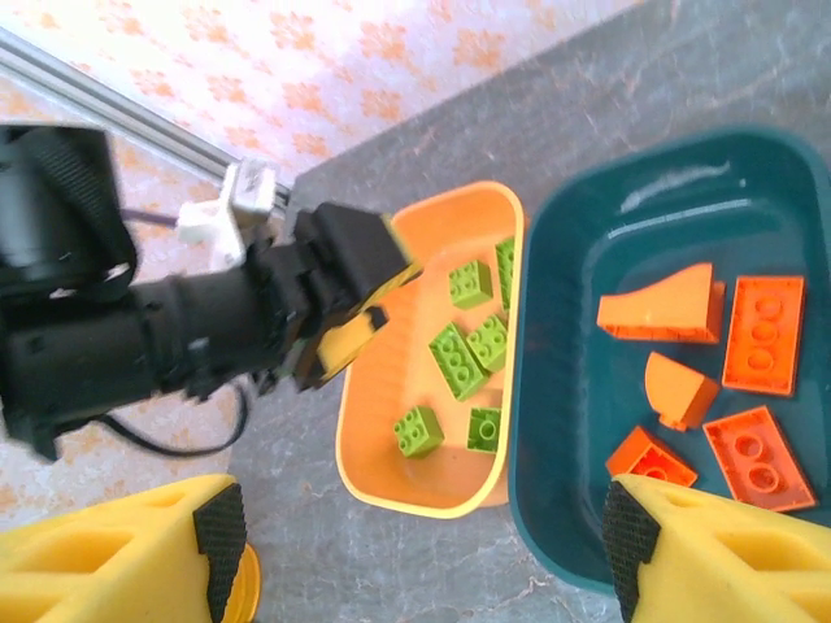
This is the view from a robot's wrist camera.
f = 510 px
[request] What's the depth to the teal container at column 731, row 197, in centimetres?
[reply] 31.5
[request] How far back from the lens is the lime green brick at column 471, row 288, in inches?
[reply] 16.6
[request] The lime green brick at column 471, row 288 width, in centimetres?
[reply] 3.4
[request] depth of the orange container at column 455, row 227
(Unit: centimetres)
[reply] 44.3
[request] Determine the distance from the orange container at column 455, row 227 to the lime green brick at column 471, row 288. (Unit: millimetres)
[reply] 60
